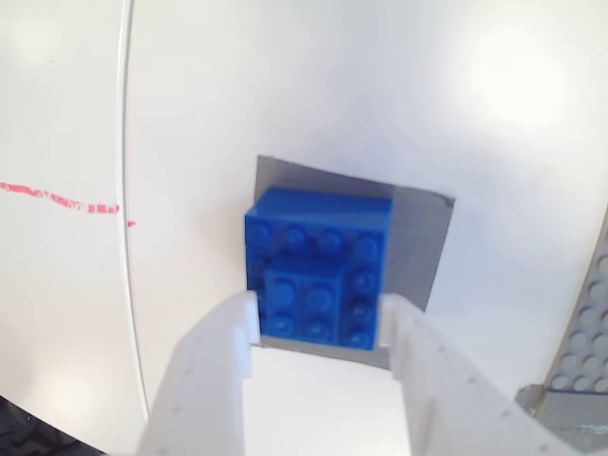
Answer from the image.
Say the depth of the spot at <224, 203>. No need to be exact. Answer: Depth: 14 cm.
Compute the norm of the vector from the spot at <237, 17> to the spot at <292, 201>. No need to be exact. Answer: ~5 cm
Camera distance of the spot at <292, 201>? No need to be exact. Answer: Approximately 13 cm.
How far is the spot at <382, 74> from where the picture was taken? No need to be exact. Answer: Roughly 12 cm from the viewpoint.
is the spot at <237, 17> further away than 8.1 cm from cam
Answer yes or no. Answer: Yes.
camera distance: the spot at <9, 320> less than the spot at <558, 404>? Answer yes or no. Answer: No.
What's the z-distance of the spot at <213, 198> from the camera? No need to be exact. Answer: That's 14 cm.
